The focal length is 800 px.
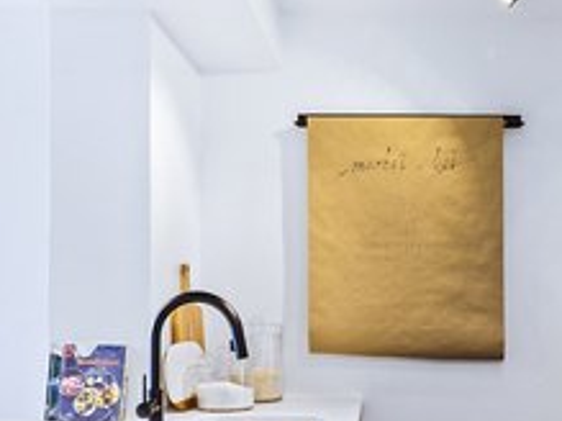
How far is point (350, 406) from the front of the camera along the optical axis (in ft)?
8.39

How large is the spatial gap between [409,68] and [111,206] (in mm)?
1248

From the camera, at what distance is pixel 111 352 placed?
237 centimetres

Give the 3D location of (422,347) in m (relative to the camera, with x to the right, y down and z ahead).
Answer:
(0.52, 0.51, 2.88)

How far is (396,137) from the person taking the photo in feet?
9.76

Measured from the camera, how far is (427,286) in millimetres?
2891

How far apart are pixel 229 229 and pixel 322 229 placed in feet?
1.20

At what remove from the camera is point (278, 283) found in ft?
9.98

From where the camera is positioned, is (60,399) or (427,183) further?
(427,183)

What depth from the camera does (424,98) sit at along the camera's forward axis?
3037 mm

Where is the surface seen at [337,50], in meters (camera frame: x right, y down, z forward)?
(0.23, -0.59, 3.10)

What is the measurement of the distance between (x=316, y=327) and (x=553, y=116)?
1194 mm

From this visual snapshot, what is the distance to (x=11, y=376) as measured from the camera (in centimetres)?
271

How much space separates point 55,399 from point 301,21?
5.36 ft

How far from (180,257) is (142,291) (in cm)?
37

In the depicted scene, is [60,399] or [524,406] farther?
[524,406]

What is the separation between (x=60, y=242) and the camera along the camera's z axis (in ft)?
8.31

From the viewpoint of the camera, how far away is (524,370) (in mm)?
2866

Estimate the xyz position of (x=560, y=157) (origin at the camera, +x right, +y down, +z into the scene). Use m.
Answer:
(1.06, -0.20, 2.95)

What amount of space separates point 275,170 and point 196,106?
369 mm
